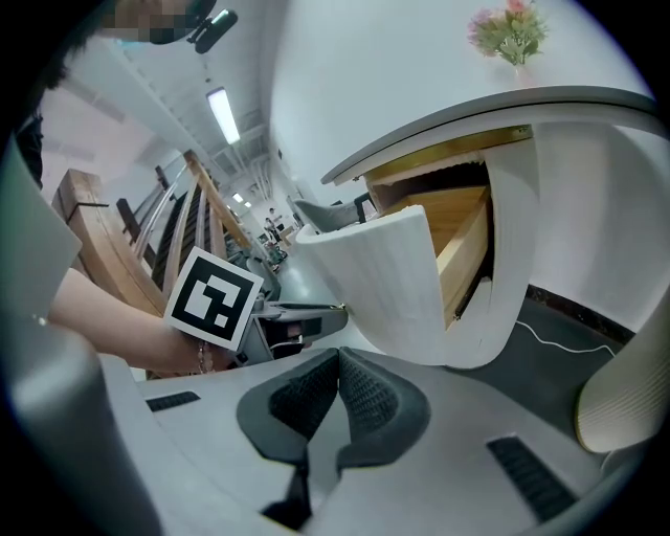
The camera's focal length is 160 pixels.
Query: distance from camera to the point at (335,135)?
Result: Estimated at 1052 mm.
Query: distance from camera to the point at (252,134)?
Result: Estimated at 2148 mm.
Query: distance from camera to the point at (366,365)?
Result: Estimated at 75 mm.
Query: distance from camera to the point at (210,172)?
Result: Estimated at 2394 mm.
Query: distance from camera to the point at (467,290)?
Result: Estimated at 193 mm.
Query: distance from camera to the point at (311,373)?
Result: Estimated at 70 mm.
